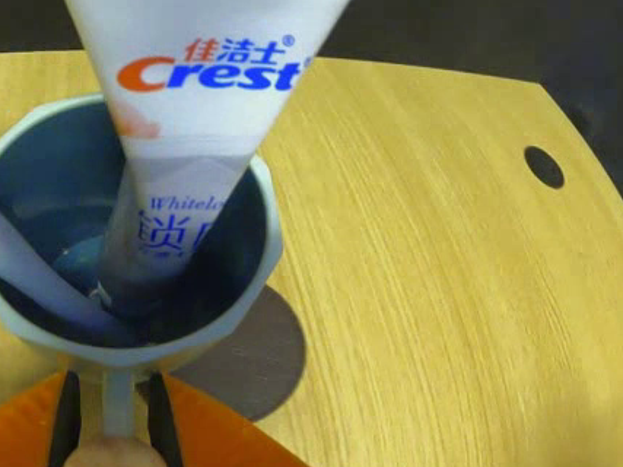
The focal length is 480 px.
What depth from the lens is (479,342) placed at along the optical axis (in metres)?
0.340

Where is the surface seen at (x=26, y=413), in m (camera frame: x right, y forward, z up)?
(-0.070, 0.101, -0.059)

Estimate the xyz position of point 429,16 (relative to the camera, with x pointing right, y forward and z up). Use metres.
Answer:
(0.122, 0.363, 0.198)

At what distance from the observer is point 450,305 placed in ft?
1.134

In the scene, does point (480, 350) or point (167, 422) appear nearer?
point (167, 422)

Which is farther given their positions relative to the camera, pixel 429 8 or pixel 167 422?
pixel 429 8

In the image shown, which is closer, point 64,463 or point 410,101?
point 64,463

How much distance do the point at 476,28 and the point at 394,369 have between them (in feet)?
1.061

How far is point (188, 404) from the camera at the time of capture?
12.4 cm

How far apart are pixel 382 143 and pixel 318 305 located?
17.6 cm

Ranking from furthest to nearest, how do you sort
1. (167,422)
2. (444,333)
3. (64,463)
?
(444,333)
(167,422)
(64,463)

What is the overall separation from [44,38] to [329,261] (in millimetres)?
288

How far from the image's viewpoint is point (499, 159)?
1.489 ft

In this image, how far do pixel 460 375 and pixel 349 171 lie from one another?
0.197 meters

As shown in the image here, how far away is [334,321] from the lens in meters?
0.304

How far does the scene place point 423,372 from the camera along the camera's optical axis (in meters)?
0.310

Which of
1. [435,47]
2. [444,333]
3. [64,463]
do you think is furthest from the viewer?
[435,47]

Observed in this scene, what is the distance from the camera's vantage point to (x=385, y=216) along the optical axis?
36.4cm

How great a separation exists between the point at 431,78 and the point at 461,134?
8.0 cm

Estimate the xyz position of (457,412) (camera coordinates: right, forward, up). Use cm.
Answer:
(12.0, 30.7, -14.2)

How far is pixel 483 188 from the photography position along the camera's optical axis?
423mm

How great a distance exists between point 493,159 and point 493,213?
0.073 m

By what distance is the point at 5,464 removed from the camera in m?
0.074
